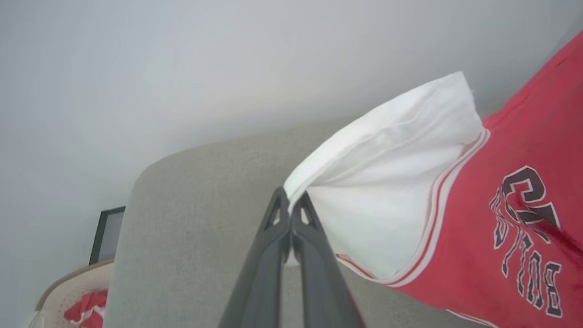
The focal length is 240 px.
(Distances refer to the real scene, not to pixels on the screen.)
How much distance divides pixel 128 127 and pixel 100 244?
47.8 cm

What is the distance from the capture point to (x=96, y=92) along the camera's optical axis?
39.3 centimetres

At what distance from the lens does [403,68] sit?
45.2 centimetres

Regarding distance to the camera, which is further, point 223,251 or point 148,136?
point 148,136

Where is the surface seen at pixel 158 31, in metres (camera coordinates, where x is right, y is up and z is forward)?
(-0.194, 0.193, 0.329)

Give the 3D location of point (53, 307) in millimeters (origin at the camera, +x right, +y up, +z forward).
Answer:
(-576, -348, 546)

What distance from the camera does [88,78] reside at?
369 millimetres

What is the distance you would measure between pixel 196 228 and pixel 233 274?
0.320 ft

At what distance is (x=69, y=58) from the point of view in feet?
1.110

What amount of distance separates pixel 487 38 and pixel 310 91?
0.357 meters

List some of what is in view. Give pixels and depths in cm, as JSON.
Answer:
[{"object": "beige basket", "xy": [60, 288], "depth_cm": 56.8}]

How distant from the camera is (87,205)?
0.673 meters

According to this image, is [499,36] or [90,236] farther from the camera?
[90,236]

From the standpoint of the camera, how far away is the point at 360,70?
1.451ft

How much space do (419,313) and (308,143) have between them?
28.7 cm

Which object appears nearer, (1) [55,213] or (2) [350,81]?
(2) [350,81]

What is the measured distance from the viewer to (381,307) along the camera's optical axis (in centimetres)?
27.0

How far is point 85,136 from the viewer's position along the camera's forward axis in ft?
1.536
